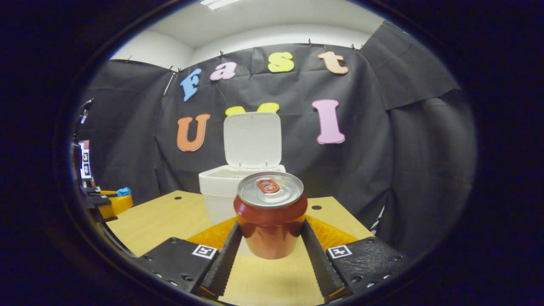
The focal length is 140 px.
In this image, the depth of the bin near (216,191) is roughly 26.1 centimetres.
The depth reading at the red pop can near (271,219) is 9.1 centimetres.
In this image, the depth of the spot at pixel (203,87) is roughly 82.1 centimetres.
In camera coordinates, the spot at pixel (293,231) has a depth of 10.3 centimetres.
